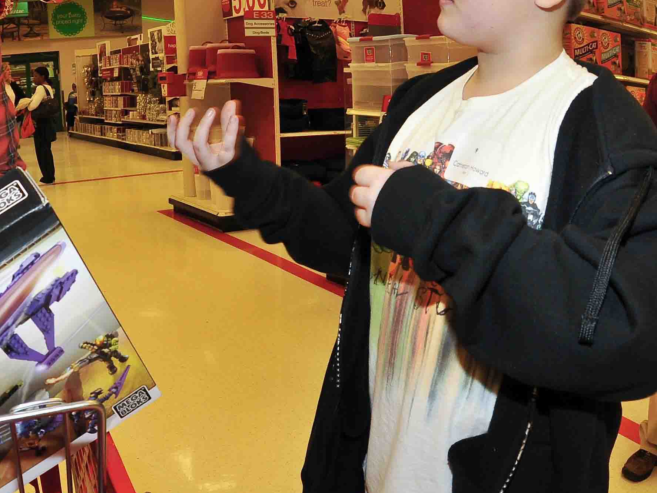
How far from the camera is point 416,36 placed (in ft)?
21.0

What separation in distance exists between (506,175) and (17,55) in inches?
1017

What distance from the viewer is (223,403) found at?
3831 mm

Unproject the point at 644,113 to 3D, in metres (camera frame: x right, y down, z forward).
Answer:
(0.40, -0.17, 1.24)

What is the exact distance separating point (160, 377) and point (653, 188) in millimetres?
3228

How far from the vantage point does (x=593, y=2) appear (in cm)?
591

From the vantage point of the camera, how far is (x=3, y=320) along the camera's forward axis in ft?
2.43

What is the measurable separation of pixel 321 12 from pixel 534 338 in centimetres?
846

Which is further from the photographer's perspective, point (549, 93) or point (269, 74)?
point (269, 74)

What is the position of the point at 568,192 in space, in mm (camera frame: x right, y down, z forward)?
(305, -70, 1234)

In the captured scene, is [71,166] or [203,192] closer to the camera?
[203,192]

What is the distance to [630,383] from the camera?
1.14 m

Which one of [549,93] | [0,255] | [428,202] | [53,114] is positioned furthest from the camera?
[53,114]

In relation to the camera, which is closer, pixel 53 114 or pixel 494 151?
pixel 494 151

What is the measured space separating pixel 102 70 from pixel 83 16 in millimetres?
4132

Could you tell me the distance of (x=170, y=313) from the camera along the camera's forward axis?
5.27 metres

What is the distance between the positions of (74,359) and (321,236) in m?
0.74

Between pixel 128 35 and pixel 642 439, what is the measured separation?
23245 millimetres

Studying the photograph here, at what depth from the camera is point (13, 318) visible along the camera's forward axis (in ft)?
2.44

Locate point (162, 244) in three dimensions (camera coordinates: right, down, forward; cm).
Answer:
(-143, -2, 739)

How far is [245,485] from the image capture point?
3103 mm

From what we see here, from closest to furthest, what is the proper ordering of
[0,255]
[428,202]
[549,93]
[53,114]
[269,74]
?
[0,255], [428,202], [549,93], [269,74], [53,114]

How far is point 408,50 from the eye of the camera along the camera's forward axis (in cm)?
621
